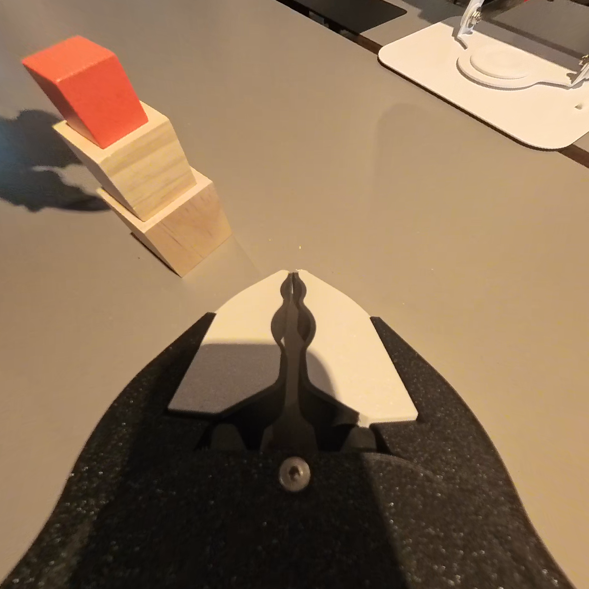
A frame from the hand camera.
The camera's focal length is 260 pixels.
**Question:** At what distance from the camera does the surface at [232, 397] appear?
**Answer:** 6.6 centimetres.

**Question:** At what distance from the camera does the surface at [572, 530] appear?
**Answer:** 12.5 centimetres.

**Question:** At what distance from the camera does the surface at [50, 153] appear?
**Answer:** 24.7 centimetres.

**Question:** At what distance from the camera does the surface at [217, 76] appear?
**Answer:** 29.7 centimetres.

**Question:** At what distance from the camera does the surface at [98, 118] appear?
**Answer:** 10.6 centimetres.

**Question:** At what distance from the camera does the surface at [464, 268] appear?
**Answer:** 18.5 centimetres.

